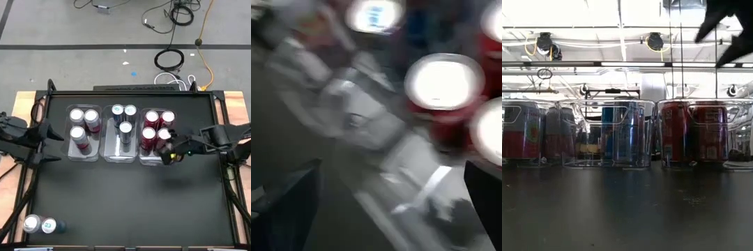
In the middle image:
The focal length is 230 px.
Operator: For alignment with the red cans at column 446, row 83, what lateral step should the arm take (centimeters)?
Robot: right by 5.0 cm
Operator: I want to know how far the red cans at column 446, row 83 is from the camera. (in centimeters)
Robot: 18.4 cm
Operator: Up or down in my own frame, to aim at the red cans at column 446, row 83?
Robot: up
